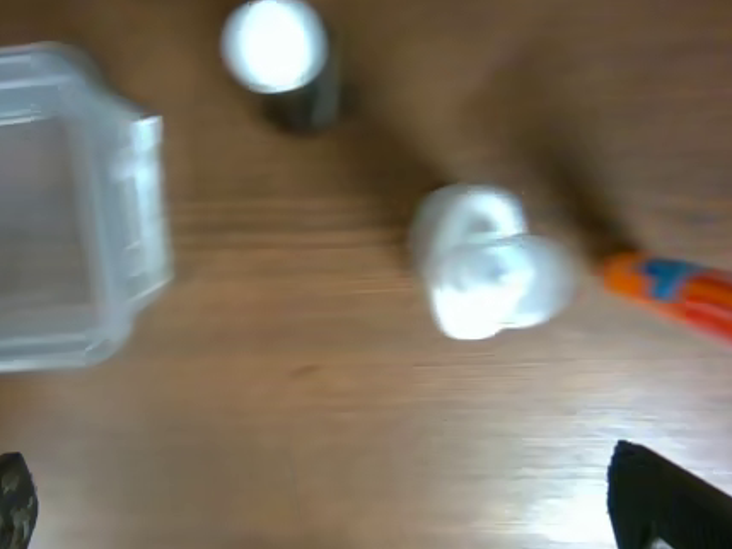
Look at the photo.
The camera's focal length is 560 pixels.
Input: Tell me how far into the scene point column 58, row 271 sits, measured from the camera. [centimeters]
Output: 32 cm
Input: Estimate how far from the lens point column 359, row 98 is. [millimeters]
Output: 304 mm
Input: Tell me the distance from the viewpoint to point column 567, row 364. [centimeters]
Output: 33 cm
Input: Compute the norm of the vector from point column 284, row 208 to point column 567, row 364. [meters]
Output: 0.18 m
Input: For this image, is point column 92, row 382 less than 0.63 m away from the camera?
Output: yes
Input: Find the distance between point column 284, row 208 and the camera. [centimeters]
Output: 31 cm
